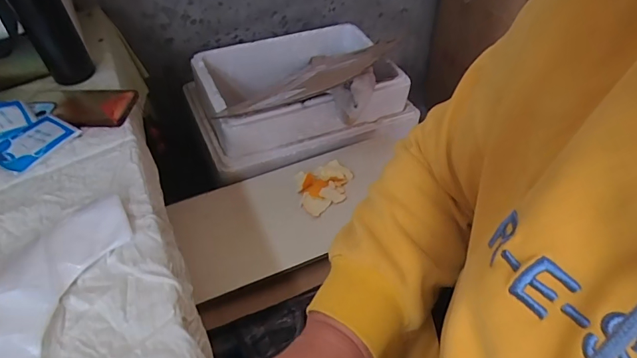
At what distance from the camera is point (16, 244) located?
17.04 inches

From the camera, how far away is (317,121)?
2.791ft

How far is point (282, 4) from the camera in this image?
38.07 inches

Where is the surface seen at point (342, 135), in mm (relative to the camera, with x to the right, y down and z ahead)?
(53, -96, 886)

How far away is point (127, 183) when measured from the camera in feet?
1.59

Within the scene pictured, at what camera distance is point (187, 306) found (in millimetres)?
393

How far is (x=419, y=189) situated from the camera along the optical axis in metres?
0.34

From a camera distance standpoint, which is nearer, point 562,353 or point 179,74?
point 562,353

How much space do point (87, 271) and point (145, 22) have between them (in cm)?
62.6

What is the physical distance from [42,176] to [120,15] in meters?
0.46

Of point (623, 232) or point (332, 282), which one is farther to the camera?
point (332, 282)

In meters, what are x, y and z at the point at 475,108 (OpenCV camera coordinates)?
(0.107, -0.048, 0.276)

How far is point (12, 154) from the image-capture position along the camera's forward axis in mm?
507

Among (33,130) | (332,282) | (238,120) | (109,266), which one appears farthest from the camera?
(238,120)

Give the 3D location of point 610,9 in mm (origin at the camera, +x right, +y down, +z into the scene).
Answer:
(126, -73, 176)

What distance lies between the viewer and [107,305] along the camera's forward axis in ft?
1.26

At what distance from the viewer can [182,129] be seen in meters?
1.00

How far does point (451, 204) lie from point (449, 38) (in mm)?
896

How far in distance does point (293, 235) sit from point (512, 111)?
0.59 meters

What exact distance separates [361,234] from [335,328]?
0.08 m

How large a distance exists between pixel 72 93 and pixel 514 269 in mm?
651

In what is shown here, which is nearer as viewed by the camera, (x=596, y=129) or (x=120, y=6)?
(x=596, y=129)

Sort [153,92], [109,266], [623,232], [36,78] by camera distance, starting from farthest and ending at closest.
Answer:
1. [153,92]
2. [36,78]
3. [109,266]
4. [623,232]
